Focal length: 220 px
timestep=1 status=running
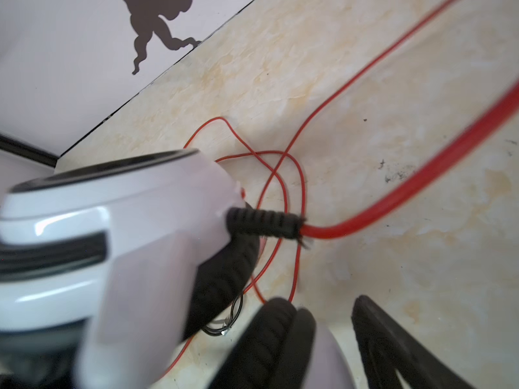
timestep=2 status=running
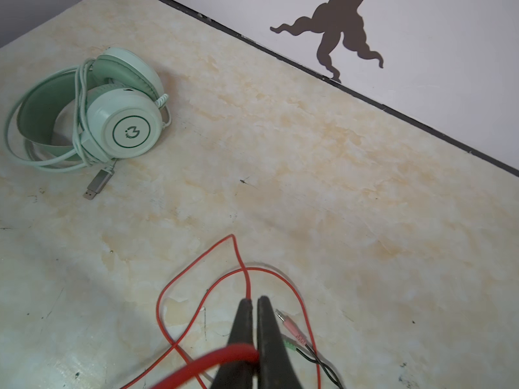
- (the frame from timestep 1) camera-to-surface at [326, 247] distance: 21.9 centimeters.
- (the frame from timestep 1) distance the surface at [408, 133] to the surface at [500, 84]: 7.4 centimeters.
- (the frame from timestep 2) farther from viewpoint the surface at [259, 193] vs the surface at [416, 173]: The surface at [416, 173].
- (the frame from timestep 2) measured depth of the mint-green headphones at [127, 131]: 30.1 centimeters.
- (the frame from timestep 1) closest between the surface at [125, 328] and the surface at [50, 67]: The surface at [125, 328].
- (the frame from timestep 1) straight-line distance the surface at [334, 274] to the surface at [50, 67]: 73.3 centimeters.
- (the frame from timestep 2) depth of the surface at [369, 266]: 33.4 centimeters.
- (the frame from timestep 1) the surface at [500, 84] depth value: 18.8 centimeters.
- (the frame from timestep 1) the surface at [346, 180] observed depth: 22.8 centimeters.
